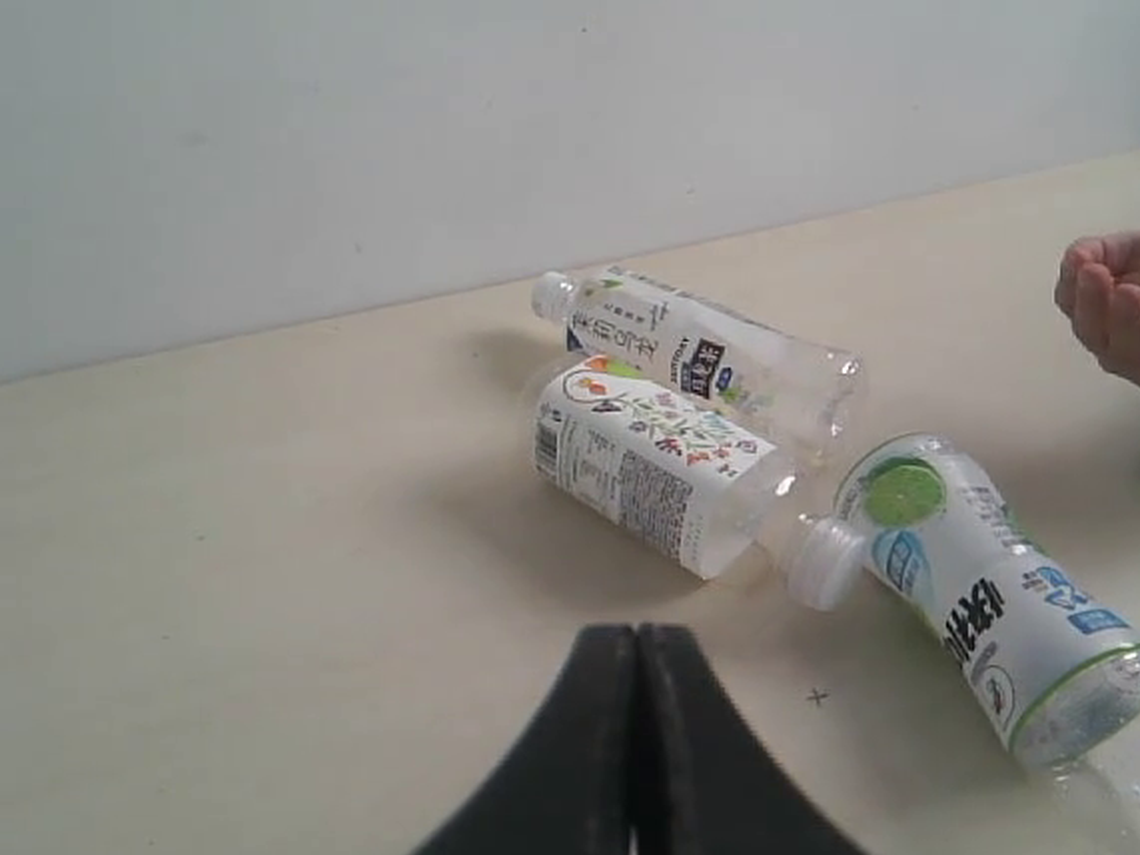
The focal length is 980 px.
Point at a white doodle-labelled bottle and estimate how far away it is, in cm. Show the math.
Location: (671, 470)
Edges: (542, 387), (849, 582)
Span in the image = sqrt((849 - 542)^2 + (582 - 387)^2) = 364 px
Actual span: about 17.3 cm
Distance from the camera = focal length * actual span / span in the image = 980 * 17.3 / 364 = 46.6 cm
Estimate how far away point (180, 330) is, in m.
0.593
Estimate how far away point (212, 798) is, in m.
0.370
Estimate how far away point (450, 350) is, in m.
0.618
